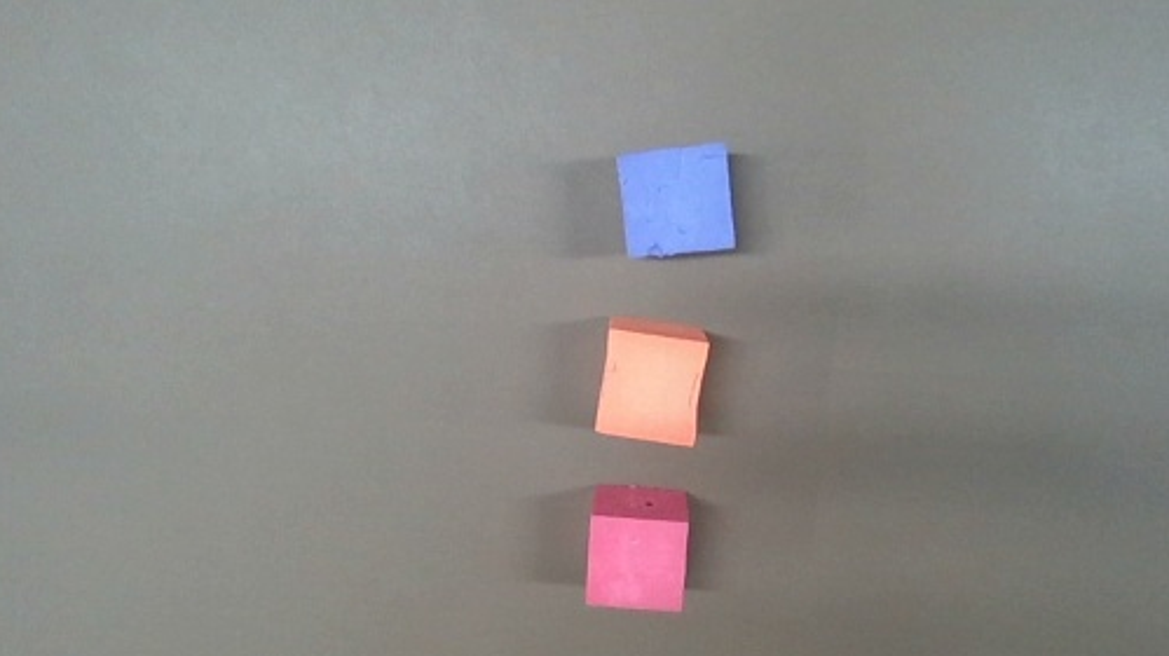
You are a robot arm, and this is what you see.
the red-pink cube at column 638, row 549 measured width	6.1 cm.
measured depth of the orange block at column 654, row 383	53.5 cm.
the purple-blue cube at column 675, row 200 physical width	6.3 cm.
camera range to the purple-blue cube at column 675, row 200	51.2 cm.
